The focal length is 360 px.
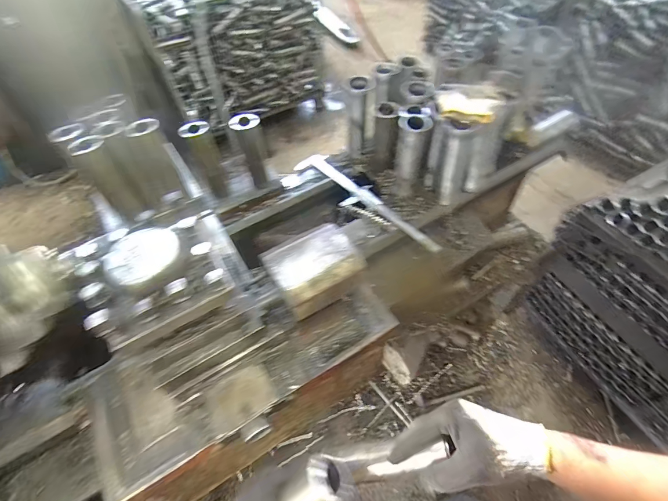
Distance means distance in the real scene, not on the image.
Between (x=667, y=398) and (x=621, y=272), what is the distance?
375mm

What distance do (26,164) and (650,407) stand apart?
308.3 centimetres

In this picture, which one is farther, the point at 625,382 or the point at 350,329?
the point at 625,382

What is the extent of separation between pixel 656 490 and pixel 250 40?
2.162 metres

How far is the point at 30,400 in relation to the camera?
2.106 feet

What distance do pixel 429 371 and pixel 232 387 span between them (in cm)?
98.4

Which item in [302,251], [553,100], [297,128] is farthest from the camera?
[297,128]

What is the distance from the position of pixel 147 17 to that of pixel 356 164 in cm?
152.1

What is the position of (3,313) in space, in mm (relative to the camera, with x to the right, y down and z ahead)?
(-443, 85, 476)

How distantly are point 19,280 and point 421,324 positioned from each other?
84.4cm

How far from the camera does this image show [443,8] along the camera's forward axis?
2365 mm

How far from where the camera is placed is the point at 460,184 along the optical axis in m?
0.756

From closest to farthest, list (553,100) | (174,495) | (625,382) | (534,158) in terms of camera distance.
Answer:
(174,495) → (534,158) → (625,382) → (553,100)

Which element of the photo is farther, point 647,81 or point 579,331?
point 647,81

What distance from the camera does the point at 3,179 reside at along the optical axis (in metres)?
2.017

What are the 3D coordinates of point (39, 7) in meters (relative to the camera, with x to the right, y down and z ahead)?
(-1.507, -1.246, 1.818)

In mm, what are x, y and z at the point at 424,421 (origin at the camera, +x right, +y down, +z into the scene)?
(99, 188, 390)

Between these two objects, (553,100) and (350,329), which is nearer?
(350,329)

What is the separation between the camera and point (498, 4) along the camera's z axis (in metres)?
2.013

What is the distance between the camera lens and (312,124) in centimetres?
252.3

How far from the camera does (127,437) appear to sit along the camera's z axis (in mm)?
515

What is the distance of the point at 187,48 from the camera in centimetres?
172.2

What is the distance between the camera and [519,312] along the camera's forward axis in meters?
1.485
